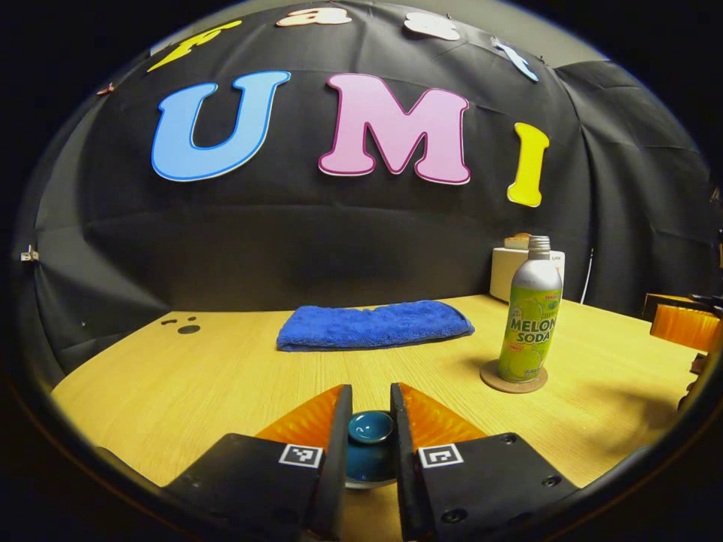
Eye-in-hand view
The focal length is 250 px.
Operator: The point at 355,126 is how far from the camera?
Robot: roughly 17.0 inches
Operator: depth of the point at 494,172
Robot: roughly 21.0 inches
Operator: Could you estimate how far the point at 281,142 is from the camera?
Robot: roughly 16.2 inches
Operator: Tell me the distance between the camera and the point at 479,181.
Robot: roughly 21.0 inches
Operator: Where along the depth axis is the point at 520,259, counting from the camera?
Robot: roughly 20.6 inches
Operator: Determine the distance from the point at 444,218 to the point at 520,259.
Robot: roughly 9.4 inches
Operator: I want to know how far the point at 444,218 is from the camera.
Robot: roughly 21.6 inches
